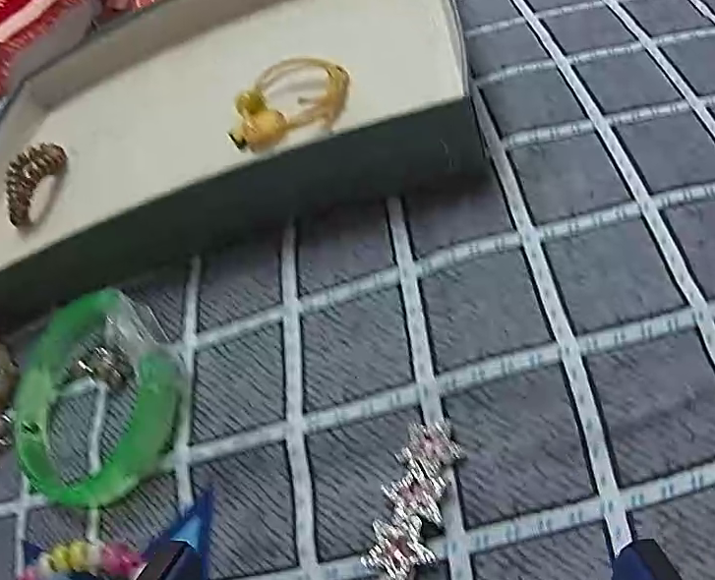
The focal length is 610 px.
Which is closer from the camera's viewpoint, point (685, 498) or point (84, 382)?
point (685, 498)

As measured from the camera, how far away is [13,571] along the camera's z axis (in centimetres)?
17.9

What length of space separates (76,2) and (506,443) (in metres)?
2.145

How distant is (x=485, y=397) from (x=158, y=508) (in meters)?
0.105

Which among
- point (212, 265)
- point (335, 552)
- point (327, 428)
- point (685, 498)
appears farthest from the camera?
point (212, 265)

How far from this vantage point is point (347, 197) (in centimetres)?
20.8

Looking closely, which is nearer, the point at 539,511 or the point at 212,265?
the point at 539,511

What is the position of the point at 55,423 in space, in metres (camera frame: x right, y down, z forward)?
(-0.118, 0.047, 0.210)

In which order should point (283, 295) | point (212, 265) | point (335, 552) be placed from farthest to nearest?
point (212, 265) > point (283, 295) > point (335, 552)

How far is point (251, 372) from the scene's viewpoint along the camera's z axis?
0.189 metres

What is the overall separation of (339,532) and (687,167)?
158mm

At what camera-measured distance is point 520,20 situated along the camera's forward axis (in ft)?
0.839

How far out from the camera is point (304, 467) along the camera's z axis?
0.534 feet

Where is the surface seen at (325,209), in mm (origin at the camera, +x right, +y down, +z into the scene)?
(-12, -28, 212)

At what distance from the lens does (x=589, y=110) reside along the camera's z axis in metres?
0.206

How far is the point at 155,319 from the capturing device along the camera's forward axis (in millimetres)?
219

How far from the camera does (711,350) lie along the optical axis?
0.141m

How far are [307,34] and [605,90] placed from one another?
0.536 feet

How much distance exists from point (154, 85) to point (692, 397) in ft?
1.066

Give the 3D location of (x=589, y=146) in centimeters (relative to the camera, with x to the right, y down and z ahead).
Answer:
(7.9, -5.2, 19.6)

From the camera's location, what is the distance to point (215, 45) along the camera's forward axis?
33.7 centimetres

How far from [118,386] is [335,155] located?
0.112 meters
